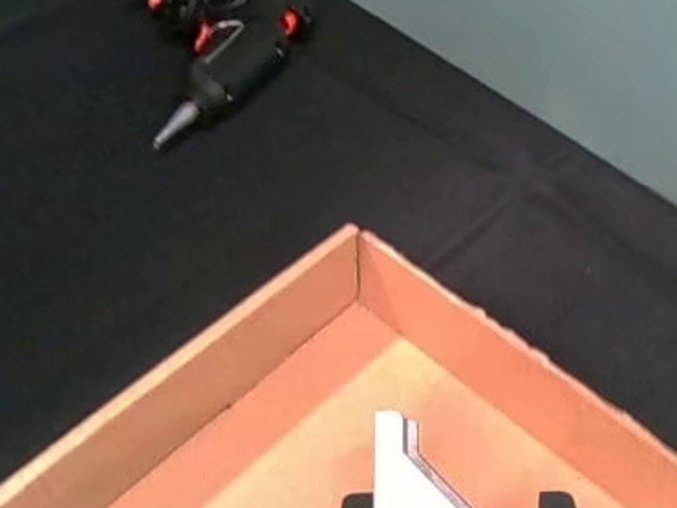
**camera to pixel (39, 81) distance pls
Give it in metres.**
0.377 m

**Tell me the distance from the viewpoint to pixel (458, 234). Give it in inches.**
12.3 in

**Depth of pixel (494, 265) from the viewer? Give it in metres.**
0.301 m

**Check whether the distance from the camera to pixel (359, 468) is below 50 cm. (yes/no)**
Yes

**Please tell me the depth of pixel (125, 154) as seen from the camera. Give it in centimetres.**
34.3 cm

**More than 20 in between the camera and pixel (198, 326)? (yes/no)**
No

